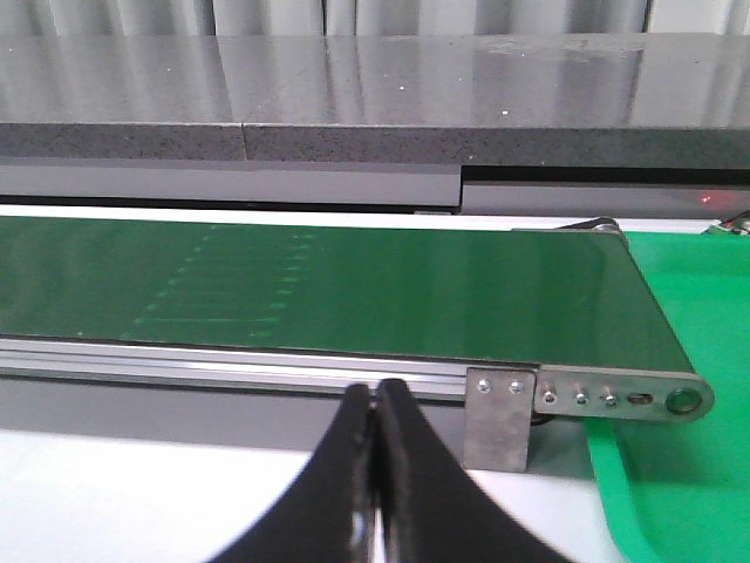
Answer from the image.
Prompt: Looking at the picture, are the fingertips to the right or to the left of the green tray @ (673,480)?
Response: left

Prompt: Tell me: does a rightward step of the gripper take it toward the metal bracket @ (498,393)? (yes/no)
Response: yes

Prompt: To reach the metal bracket in this image, which way should the green tray @ (673,480) go vertically?
Response: up

